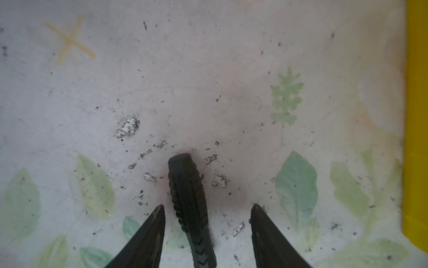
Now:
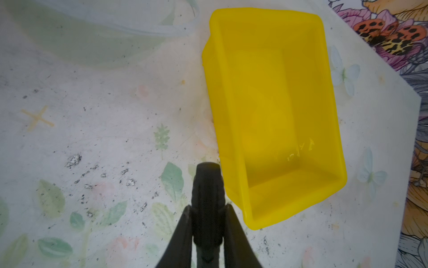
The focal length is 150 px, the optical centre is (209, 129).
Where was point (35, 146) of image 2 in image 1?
[69, 93]
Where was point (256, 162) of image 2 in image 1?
out of view
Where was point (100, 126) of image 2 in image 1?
[172, 63]
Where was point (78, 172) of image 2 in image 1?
[134, 150]
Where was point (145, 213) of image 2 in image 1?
[240, 241]
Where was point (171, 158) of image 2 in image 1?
[299, 144]
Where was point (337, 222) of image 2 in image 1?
out of view
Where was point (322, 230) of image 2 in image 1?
out of view
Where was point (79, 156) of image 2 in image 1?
[135, 120]
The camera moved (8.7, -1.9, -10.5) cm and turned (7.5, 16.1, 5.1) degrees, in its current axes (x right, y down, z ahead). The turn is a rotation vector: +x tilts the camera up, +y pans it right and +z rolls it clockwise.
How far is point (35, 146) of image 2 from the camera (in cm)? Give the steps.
In image 1: (69, 93)
Lens distortion: small
Without the rotation = (69, 93) rotated by (-7.5, -16.1, -5.1) degrees = (-40, 122)
Shift in x = -40 - 35 = -75 px
Pixels from centre = -40 - 209 = -249 px
Depth = (focal length * move right - pixels from centre * move ahead) / shift = (150 * 8.7 - (-249) * (-10.5)) / (-75) = (1305 - 2614.5) / (-75) = -1309.5 / (-75) = 17.5 cm
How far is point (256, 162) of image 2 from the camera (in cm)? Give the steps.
In image 1: out of view, so can't triangulate
Estimated depth ~ 26.0 cm
